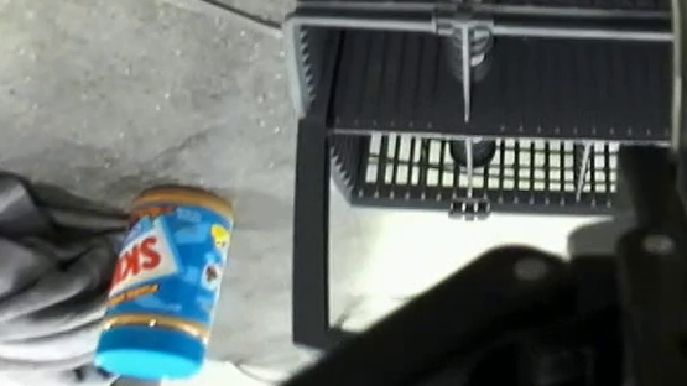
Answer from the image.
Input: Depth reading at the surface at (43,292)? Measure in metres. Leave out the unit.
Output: 0.726
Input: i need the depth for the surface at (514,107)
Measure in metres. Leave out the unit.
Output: 0.327
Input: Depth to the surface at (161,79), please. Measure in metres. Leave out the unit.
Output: 0.568
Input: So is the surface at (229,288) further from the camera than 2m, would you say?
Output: No
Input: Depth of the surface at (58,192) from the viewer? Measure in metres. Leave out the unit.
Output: 0.734
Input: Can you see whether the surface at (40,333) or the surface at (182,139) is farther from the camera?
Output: surface at (40,333)
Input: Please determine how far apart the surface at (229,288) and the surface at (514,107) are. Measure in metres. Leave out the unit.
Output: 0.615
